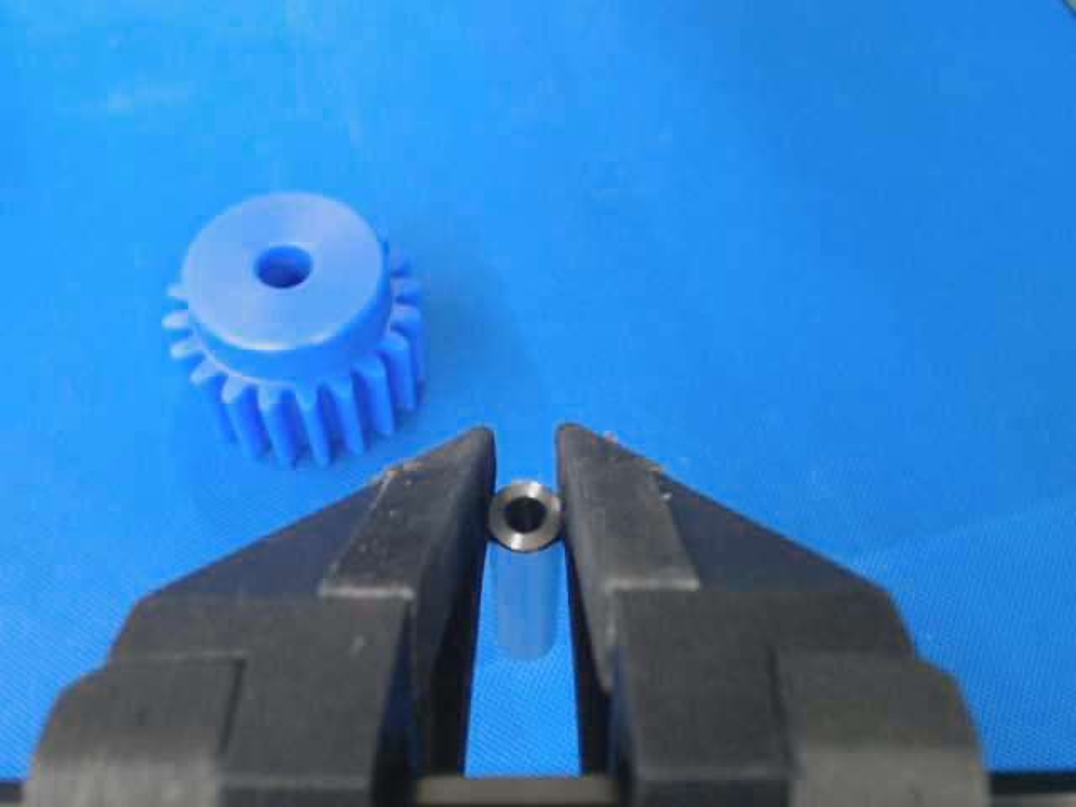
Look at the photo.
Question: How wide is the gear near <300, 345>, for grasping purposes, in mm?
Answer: roughly 60mm

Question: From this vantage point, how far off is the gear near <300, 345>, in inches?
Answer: roughly 9.8in

